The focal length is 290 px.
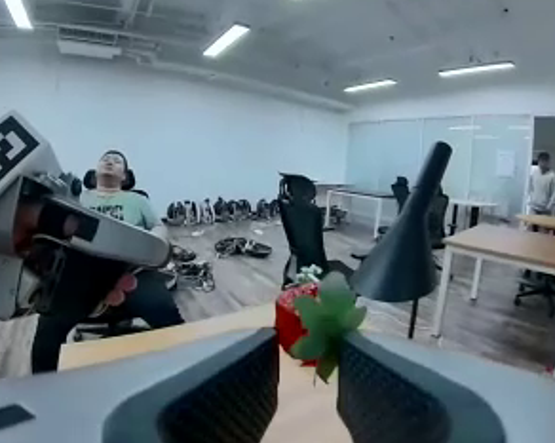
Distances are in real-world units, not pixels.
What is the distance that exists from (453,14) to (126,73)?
545.9cm

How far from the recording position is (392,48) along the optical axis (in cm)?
461.7

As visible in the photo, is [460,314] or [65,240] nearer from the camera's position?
[65,240]

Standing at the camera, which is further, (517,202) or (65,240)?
(517,202)

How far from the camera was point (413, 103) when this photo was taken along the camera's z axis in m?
5.068

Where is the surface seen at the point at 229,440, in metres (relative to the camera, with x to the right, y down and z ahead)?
(-0.016, 0.068, 0.079)

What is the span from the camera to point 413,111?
16.710 ft

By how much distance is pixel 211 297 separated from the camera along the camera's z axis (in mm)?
2586

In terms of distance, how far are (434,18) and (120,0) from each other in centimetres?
465.4

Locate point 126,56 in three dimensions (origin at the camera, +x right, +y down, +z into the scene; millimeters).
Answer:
(-2644, -2727, 4153)

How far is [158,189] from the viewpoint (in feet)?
16.453

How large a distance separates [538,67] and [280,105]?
4.995 m

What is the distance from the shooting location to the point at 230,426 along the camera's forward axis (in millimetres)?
80

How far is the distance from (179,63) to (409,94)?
4490 millimetres

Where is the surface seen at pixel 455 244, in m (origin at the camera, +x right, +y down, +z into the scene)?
(1.205, 0.178, 1.726)

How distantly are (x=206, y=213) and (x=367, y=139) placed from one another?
3784mm

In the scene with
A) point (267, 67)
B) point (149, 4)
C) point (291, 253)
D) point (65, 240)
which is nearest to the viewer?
point (65, 240)

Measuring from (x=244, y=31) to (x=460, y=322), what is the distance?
3911mm

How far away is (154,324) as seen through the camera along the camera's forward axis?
1.383m

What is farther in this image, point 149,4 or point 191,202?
point 191,202

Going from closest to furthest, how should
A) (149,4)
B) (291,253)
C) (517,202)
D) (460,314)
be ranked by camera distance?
1. (291,253)
2. (460,314)
3. (149,4)
4. (517,202)

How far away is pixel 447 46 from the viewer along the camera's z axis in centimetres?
402.1

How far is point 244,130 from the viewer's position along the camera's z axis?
562.3 centimetres
